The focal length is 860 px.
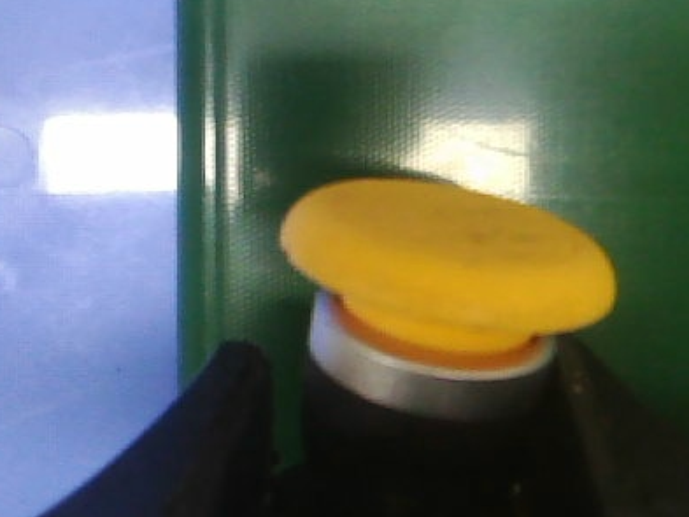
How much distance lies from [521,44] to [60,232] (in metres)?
0.13

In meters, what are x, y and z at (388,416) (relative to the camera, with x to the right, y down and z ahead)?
(0.005, 0.019, 0.105)

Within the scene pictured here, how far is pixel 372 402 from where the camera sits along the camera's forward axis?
10.6cm

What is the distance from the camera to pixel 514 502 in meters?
0.11

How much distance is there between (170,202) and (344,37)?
0.08m

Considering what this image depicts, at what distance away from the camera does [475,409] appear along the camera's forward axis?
0.343 feet

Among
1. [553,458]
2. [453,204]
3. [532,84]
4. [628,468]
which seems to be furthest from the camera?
[532,84]

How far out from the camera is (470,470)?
0.11 metres

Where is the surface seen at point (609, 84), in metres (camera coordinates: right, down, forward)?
(0.048, -0.032, 0.153)

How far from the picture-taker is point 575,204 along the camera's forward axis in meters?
0.16

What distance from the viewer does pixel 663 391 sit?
16.0cm

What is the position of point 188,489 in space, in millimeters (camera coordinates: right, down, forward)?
(-15, 22, 86)

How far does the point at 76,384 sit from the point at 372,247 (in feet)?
0.46

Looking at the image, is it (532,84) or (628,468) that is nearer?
(628,468)

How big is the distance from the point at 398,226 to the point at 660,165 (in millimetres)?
65

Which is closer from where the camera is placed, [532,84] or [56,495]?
[532,84]

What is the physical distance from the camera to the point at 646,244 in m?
0.16

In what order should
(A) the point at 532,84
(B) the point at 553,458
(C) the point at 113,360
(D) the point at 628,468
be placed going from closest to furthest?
(D) the point at 628,468, (B) the point at 553,458, (A) the point at 532,84, (C) the point at 113,360

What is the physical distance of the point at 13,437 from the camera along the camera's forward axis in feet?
0.74

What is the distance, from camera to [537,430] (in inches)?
4.41

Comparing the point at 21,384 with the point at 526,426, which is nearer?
the point at 526,426

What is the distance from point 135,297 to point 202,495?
0.14 m
